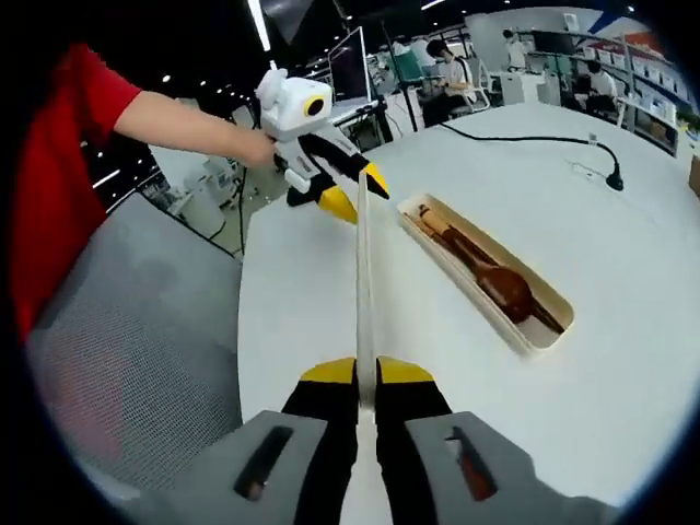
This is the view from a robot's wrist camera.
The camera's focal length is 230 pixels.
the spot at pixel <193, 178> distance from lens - 302.1 centimeters.
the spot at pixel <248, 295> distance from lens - 33.3 centimeters.
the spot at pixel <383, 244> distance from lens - 29.8 centimeters.
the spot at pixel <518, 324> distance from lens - 14.9 centimeters.
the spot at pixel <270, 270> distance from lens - 35.9 centimeters.
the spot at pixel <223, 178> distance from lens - 348.1 centimeters.
